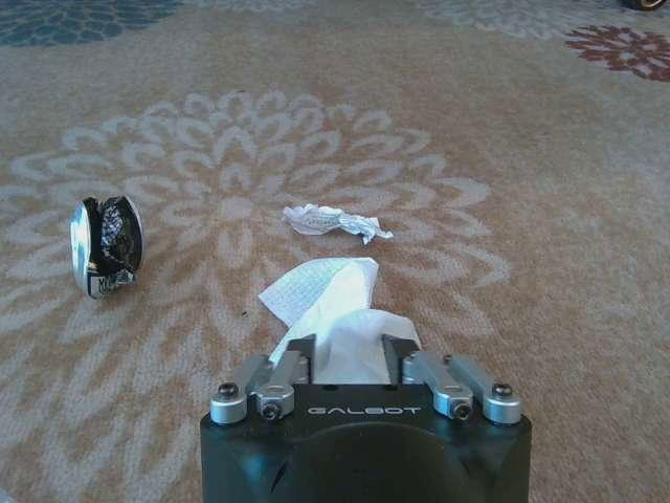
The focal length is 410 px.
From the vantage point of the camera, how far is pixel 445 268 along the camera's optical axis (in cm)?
31.8

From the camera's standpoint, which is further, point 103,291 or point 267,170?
point 267,170

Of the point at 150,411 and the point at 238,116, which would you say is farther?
the point at 238,116

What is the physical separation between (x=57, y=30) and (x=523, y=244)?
721 millimetres

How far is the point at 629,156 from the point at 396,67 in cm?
30.4

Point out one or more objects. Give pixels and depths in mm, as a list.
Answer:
- small crumpled white scrap [335,222]: 333 mm

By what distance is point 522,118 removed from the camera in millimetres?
480

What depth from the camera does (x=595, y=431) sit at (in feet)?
0.773

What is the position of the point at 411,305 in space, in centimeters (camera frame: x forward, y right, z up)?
(29.3, 5.9, -3.7)

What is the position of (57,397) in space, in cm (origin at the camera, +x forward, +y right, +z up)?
(24.0, -16.1, -8.5)

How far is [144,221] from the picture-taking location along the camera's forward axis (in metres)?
0.344

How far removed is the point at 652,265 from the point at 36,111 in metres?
0.630

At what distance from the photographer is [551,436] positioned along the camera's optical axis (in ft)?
0.765

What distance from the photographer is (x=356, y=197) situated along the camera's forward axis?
0.373m

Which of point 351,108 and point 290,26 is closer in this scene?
point 351,108

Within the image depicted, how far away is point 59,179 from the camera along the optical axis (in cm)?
37.9

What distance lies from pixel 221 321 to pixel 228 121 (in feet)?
0.867

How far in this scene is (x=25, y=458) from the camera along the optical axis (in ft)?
0.714
